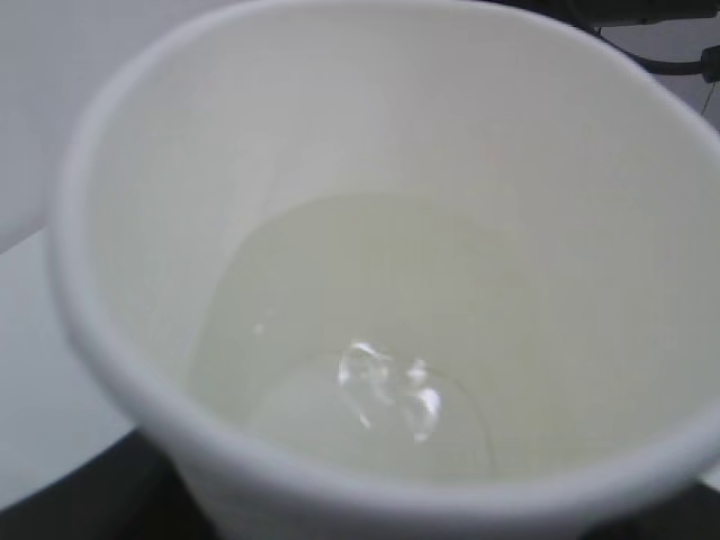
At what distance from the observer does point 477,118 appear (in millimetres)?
108

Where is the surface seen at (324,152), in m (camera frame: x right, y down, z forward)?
(-0.008, -0.021, 0.117)

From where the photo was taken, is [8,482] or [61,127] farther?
[61,127]

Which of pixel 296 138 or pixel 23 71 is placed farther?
pixel 23 71

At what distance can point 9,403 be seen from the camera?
1.083ft

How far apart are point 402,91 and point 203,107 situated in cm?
3.9

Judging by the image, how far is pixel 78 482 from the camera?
0.074m

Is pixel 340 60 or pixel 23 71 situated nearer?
pixel 340 60

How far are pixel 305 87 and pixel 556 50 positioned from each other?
45 mm

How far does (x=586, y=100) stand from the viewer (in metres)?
0.093

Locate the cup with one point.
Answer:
(630, 225)

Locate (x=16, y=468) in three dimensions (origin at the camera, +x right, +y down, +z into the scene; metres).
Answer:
(-0.183, 0.115, 0.297)

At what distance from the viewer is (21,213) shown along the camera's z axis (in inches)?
18.86

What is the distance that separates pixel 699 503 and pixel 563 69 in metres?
0.068

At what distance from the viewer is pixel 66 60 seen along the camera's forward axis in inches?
18.35

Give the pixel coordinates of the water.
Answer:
[372,338]

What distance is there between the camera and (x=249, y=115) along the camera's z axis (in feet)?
0.336

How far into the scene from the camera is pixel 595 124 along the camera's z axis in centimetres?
9.3

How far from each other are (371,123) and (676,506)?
0.270ft
